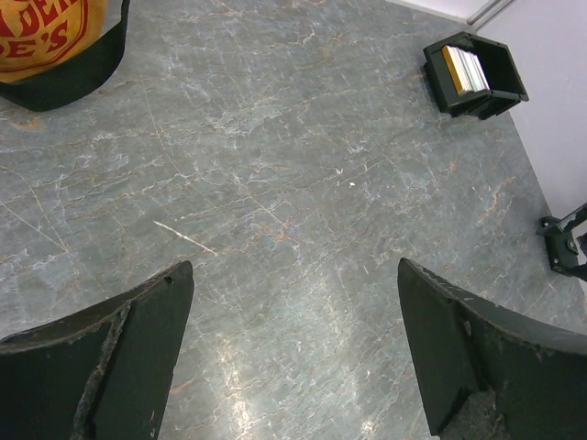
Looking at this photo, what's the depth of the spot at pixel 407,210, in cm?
Around 52.0 cm.
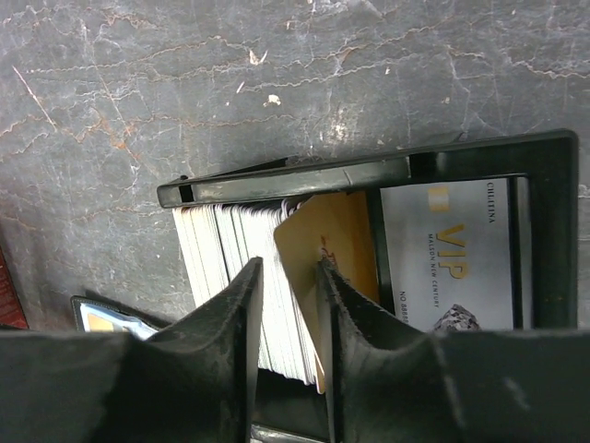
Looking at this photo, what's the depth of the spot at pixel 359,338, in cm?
Around 6.9 cm.
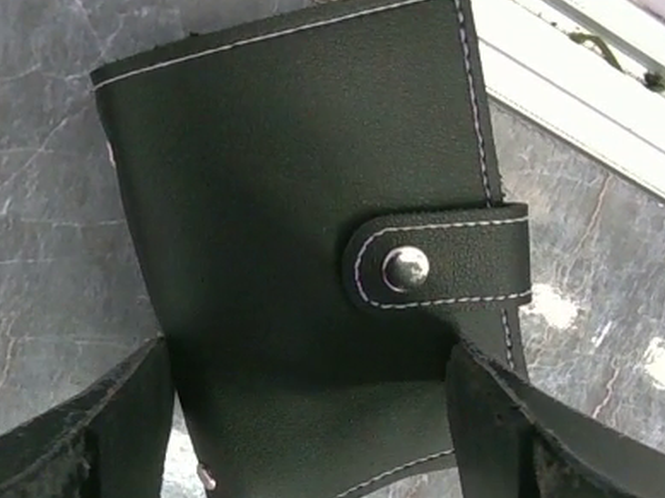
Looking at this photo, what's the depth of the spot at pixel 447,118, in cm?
Around 13.0 cm.
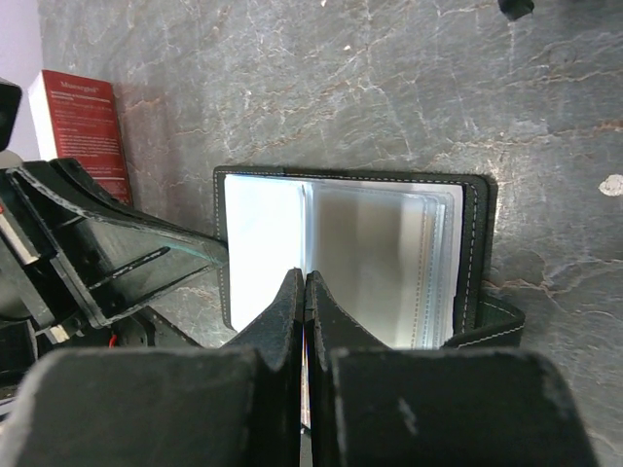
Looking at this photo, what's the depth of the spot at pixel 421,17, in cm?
Around 13.9 cm.
